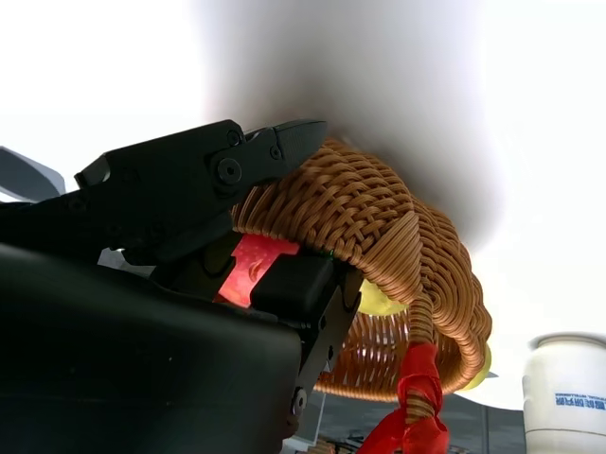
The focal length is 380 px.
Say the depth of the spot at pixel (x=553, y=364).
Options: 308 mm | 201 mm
308 mm
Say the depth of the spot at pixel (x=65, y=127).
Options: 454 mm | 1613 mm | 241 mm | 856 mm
241 mm
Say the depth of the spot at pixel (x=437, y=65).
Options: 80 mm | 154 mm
154 mm
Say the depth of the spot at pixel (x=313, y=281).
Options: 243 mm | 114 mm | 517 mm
114 mm
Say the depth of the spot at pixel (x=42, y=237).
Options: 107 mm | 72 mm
72 mm
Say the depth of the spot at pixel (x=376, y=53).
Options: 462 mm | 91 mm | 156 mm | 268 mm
156 mm
